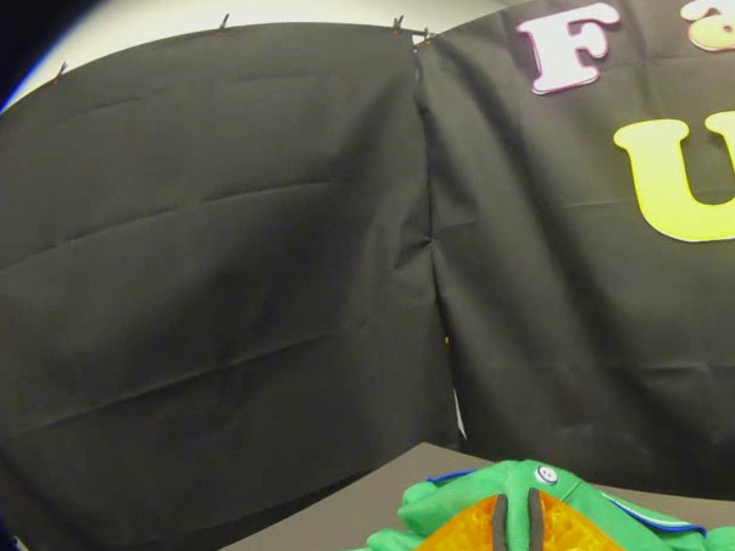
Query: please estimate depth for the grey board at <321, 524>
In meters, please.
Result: 0.306 meters
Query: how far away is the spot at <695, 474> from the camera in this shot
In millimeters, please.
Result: 518 millimeters
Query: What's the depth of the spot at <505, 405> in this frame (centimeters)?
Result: 85.3 centimeters
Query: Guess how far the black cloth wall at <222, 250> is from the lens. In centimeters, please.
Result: 76.9 centimeters
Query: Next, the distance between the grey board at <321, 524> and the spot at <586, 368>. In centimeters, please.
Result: 68.3 centimeters
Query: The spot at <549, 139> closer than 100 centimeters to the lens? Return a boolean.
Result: true
